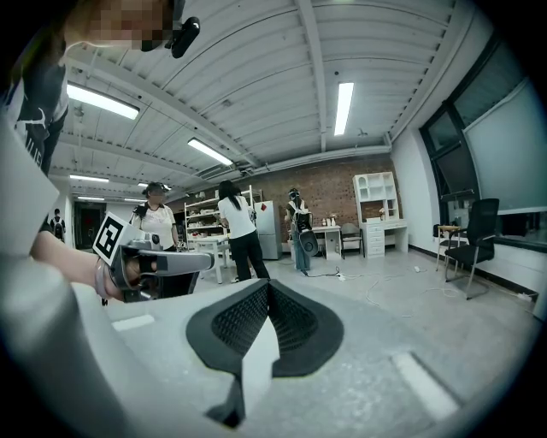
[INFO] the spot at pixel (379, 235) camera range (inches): 88.9
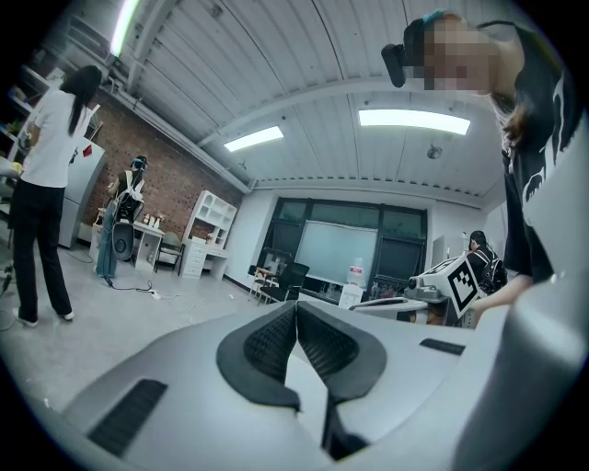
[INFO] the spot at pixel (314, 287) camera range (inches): 113.0
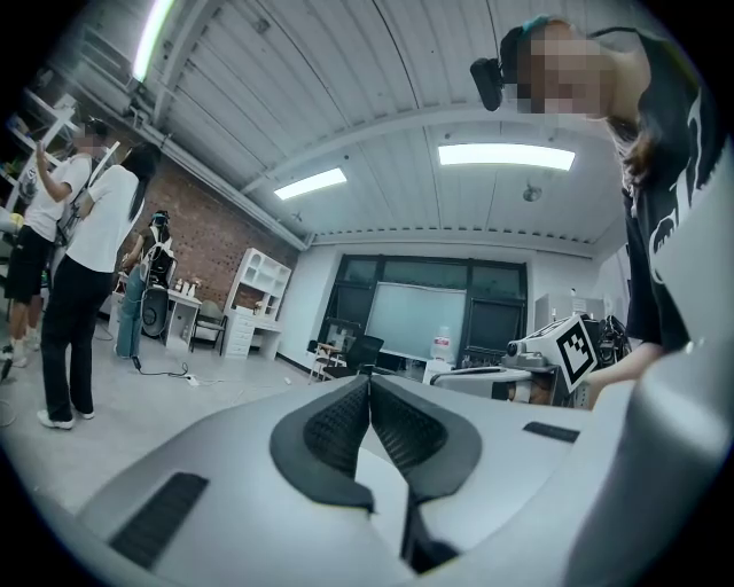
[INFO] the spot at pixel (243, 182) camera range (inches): 96.6
